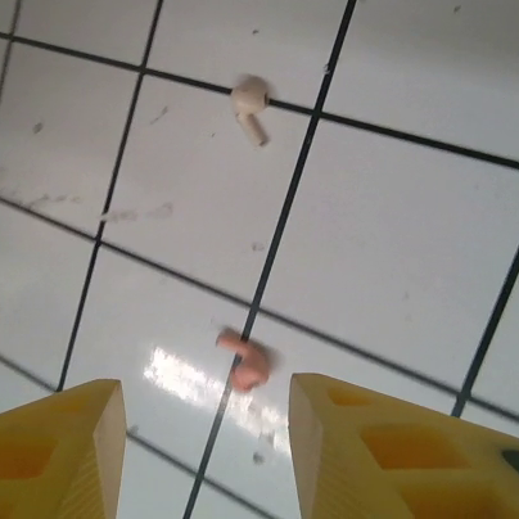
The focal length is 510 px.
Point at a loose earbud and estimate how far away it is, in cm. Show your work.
Position in the image: (249, 102)
Edges: (249, 137), (251, 74)
Apparent size = sqrt((251 - 249)^2 + (137 - 74)^2) = 63 px
True size: about 3.2 cm
Distance from the camera = focal length * true size / apparent size = 510 * 3.2 / 63 = 25.9 cm
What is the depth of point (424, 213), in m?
0.223
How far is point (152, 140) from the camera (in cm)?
27.8
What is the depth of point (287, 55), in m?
0.245
